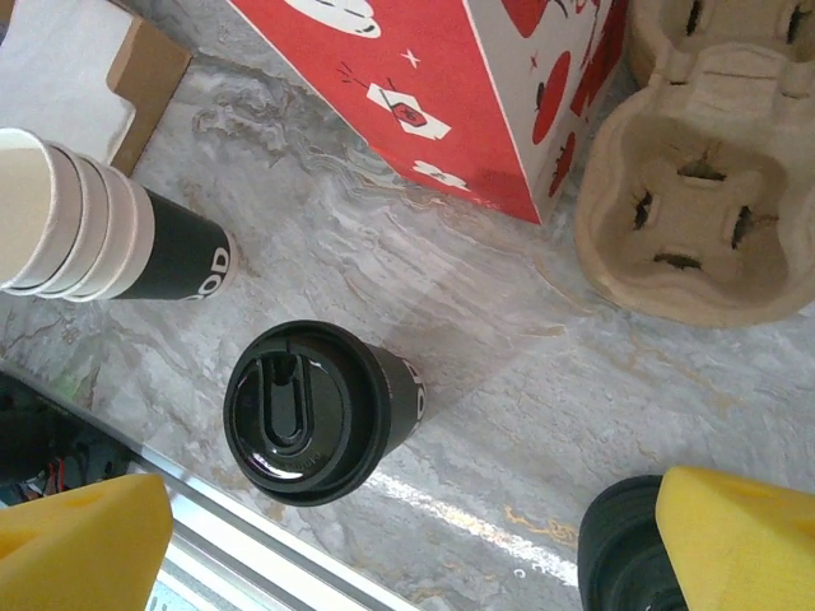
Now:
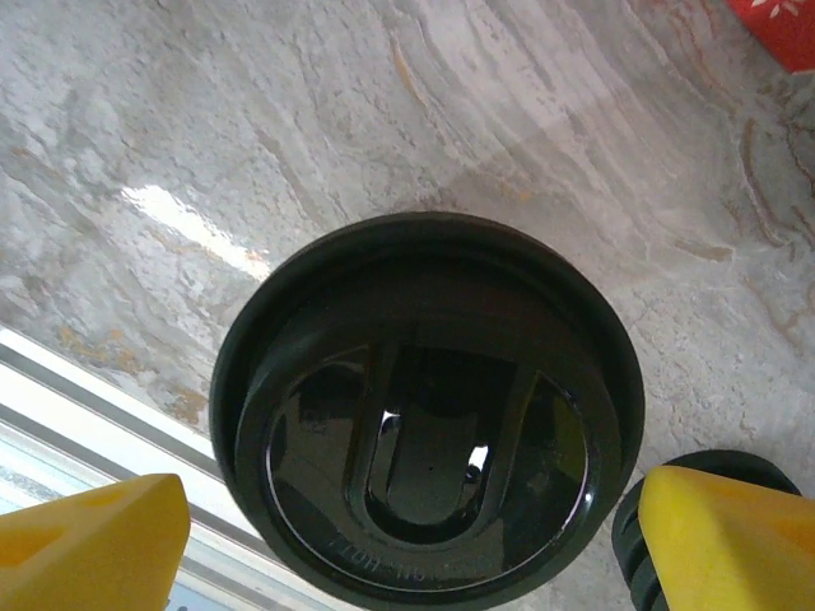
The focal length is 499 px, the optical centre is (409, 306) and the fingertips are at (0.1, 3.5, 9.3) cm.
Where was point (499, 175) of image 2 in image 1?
[411, 324]
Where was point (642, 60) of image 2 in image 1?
[462, 246]
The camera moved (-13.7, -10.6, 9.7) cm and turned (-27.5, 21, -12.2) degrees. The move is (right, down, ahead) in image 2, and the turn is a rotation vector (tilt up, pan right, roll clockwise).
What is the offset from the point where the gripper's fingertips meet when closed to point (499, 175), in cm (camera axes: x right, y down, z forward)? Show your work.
In image 1: (411, 324)
Lens distortion: small
Corrected for the turn = (411, 324) rotated by (27.5, -21, 12.2) degrees = (231, 36)
Parallax in x = 231 − 499 = -268 px
Pixels from centre = 231 − 409 = -178 px
Depth = (focal length × move right − pixels from centre × move ahead) ÷ parallax = (499 × (-13.7) − (-178) × 9.7) ÷ (-268) = (-6836.3 − (-1726.6)) ÷ (-268) = -5109.7 ÷ (-268) = 19.1 cm
Right of the camera = (x − centre x) × depth ÷ focal length = (499 − 409) × 19.1 ÷ 499 = 3.4 cm
Down from the camera = (y − centre y) × depth ÷ focal length = (175 − 306) × 19.1 ÷ 499 = -5.0 cm
From the fingertips = (right, down, depth) − fingertips = (3.4, -5.0, 19.1) − (0.1, 3.5, 9.3) = (3.3, -8.5, 9.8) cm
Is that point where the fingertips would close? no
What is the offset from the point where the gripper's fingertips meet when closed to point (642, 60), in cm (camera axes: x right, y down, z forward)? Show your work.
In image 1: (462, 246)
Lens distortion: small
Corrected for the turn = (462, 246) rotated by (27.5, -21, 12.2) degrees = (310, -47)
Parallax in x = 310 − 642 = -332 px
Pixels from centre = 310 − 409 = -99 px
Depth = (focal length × move right − pixels from centre × move ahead) ÷ parallax = (499 × (-13.7) − (-99) × 9.7) ÷ (-332) = (-6836.3 − (-960.3)) ÷ (-332) = -5876 ÷ (-332) = 17.7 cm
Right of the camera ≈ 8.4 cm
Down from the camera ≈ -8.8 cm
From the fingertips = (right, down, depth) − fingertips = (8.4, -8.8, 17.7) − (0.1, 3.5, 9.3) = (8.3, -12.3, 8.4) cm
Is that point where the fingertips would close? no
